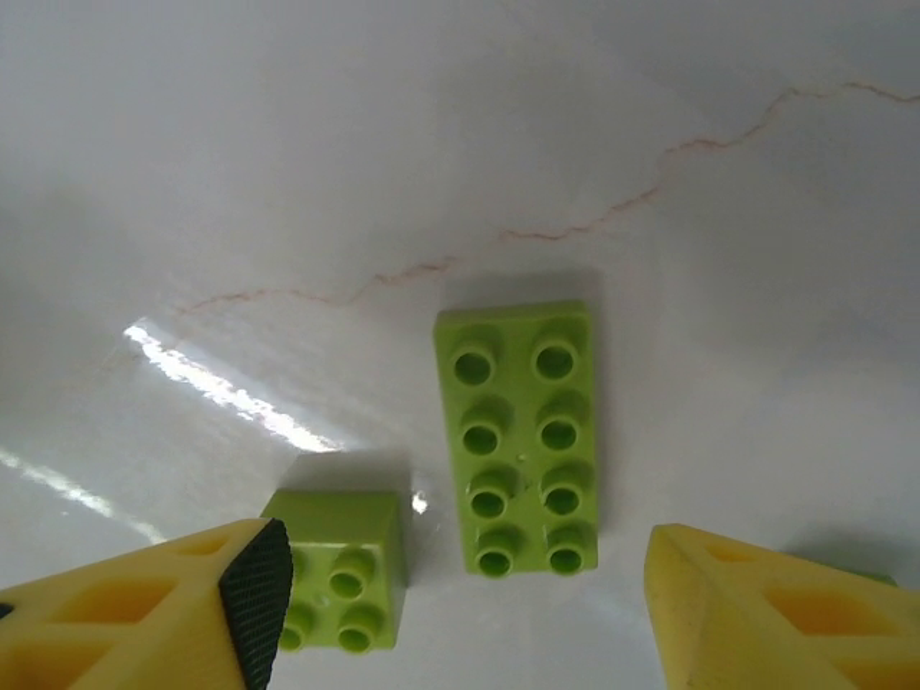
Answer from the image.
Question: How far must the arm move sideways so the gripper is aligned with the long green brick at pixel (x=518, y=439)? [millimetres]
Answer: 11 mm to the right

Question: How far must the arm move sideways so the gripper is aligned with the square green brick at pixel (x=338, y=568)?
1) 28 mm to the right
2) 28 mm to the left
Answer: 2

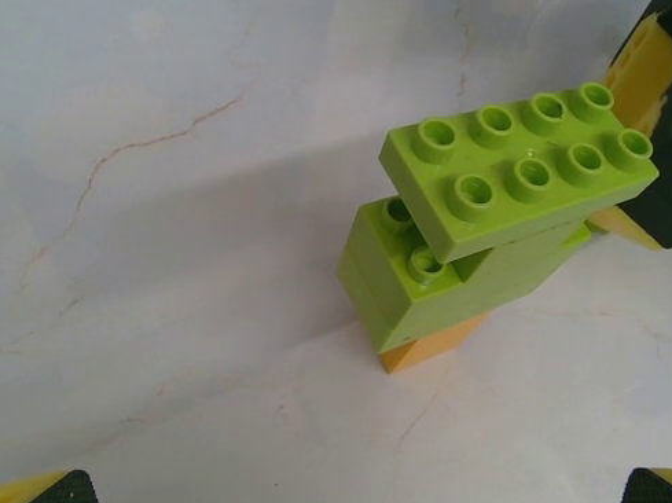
Question: How far must the arm move sideways so the gripper is aligned with the long lime-green brick at pixel (x=521, y=153)?
1) 38 mm to the left
2) 38 mm to the right
Answer: 2

